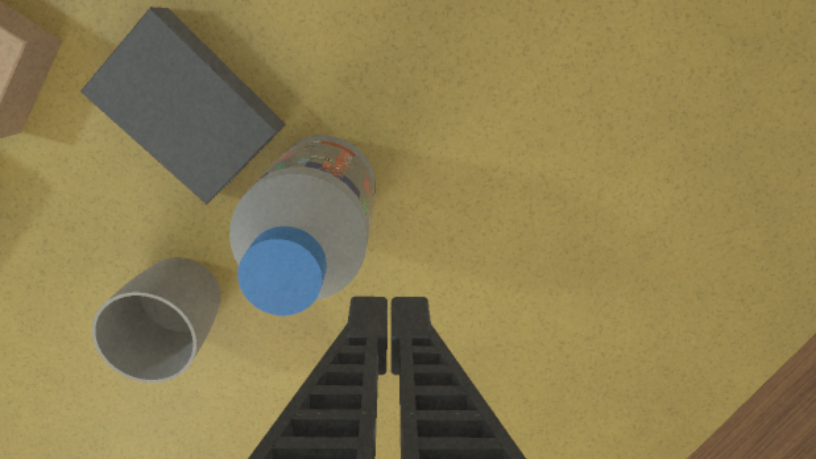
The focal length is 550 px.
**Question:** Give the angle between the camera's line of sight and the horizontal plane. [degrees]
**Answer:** 70°

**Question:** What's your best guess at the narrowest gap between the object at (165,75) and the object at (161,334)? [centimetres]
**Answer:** 4.3 centimetres

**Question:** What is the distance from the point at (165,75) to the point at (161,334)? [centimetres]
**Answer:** 15.2 centimetres

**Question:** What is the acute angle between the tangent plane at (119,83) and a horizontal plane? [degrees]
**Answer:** 0°

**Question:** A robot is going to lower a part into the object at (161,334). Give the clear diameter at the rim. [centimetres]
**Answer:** 5.0 centimetres

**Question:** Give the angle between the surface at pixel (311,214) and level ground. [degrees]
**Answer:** 57°

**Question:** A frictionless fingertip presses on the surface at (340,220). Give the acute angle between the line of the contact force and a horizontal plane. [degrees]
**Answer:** 33°

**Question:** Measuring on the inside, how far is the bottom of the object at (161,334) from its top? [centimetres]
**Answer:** 4.5 centimetres

